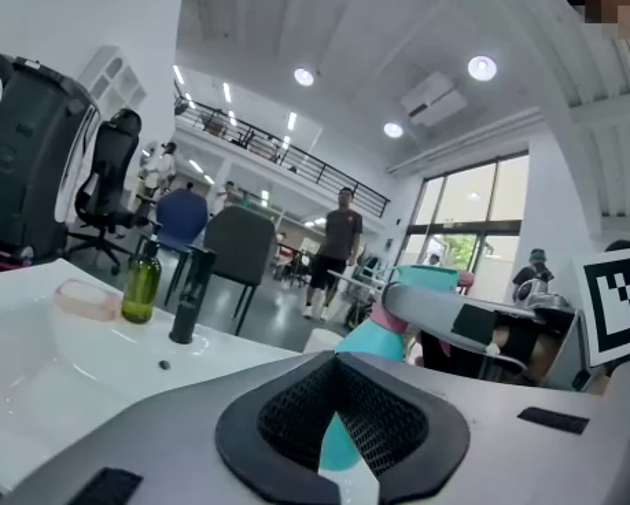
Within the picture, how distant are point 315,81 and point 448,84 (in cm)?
368.7

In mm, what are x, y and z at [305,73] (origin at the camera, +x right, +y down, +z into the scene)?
(-308, -4482, 4244)

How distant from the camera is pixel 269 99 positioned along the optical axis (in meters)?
5.715

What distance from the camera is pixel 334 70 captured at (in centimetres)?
449.7

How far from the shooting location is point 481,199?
377.0 centimetres

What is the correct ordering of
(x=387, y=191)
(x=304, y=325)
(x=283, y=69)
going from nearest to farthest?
(x=304, y=325) < (x=283, y=69) < (x=387, y=191)

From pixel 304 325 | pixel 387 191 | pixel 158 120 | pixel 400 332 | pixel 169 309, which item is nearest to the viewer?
pixel 400 332

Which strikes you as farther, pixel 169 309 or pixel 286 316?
pixel 286 316

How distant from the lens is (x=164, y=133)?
3.120 meters

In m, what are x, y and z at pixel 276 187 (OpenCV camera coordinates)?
(-1.200, -2.014, 6.227)

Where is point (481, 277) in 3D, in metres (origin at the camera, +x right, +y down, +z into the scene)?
(3.150, 0.494, 3.259)

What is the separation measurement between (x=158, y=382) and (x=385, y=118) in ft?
22.680

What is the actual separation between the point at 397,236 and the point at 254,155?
4.822 m

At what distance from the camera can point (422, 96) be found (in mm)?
3630

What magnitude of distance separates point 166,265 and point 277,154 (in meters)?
5.106

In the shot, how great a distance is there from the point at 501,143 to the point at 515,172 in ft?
2.351

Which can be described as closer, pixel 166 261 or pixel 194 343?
pixel 194 343

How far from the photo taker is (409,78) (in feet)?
12.401

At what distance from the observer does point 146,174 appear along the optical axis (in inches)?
113.84

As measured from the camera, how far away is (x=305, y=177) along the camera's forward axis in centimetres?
604.9

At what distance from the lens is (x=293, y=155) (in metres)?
6.301

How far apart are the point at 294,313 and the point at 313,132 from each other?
624.7 centimetres

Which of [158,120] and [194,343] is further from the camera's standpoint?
[158,120]
